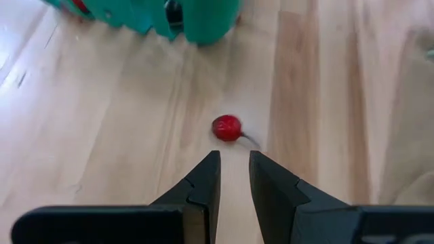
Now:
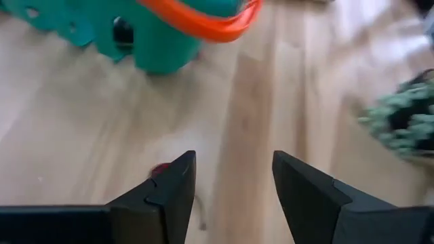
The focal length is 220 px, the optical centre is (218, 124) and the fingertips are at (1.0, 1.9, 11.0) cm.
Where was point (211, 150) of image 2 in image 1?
[262, 107]
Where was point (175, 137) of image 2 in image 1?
[228, 98]
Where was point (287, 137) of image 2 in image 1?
[340, 87]
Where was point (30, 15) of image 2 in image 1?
[107, 17]
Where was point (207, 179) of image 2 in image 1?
[261, 130]
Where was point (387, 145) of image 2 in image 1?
out of view
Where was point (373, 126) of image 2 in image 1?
out of view
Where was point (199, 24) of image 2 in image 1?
out of view
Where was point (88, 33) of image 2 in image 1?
[148, 21]
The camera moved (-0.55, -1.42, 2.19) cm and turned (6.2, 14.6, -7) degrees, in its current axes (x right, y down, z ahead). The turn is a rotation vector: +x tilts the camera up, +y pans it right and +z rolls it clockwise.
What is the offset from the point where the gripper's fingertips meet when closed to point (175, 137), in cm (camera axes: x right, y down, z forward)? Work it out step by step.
Match in image 1: (228, 98)
Lens distortion: small
With the camera's turn undone = (228, 98) rotated by (-6.2, -14.6, 7) degrees = (173, 120)
Parallax in y = 120 - 137 = -17 px
Pixels from centre = 120 - 124 = -4 px
Depth = (focal length · move down - pixels from centre · move ahead) / parallax = (220 · (-1.42) - (-4) · 2.19) / (-17) = (-312.4 - (-8.76)) / (-17) = -303.64 / (-17) = 17.9 cm
Right of the camera = (x - centre x) · depth / focal length = (175 - 218) · 17.9 / 220 = -3.5 cm
Down from the camera = (y - centre y) · depth / focal length = (137 - 124) · 17.9 / 220 = 1.1 cm
From the fingertips = (right, down, depth) - fingertips = (-3.5, 1.1, 17.9) - (1.0, 1.9, 11.0) = (-4.5, -0.8, 6.9) cm
Between the fingers? no
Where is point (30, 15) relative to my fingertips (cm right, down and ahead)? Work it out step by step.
Match in image 1: (107, 17)
Lens distortion: small, but the point shifts too little to triangulate reliably
Estimated depth ≈ 14.2 cm
Right of the camera ≈ -12.3 cm
Down from the camera ≈ -7.1 cm
From the fingertips = (right, down, depth) - fingertips = (-12.3, -7.1, 14.2) - (1.0, 1.9, 11.0) = (-13.3, -9.0, 3.2) cm
Between the fingers? no
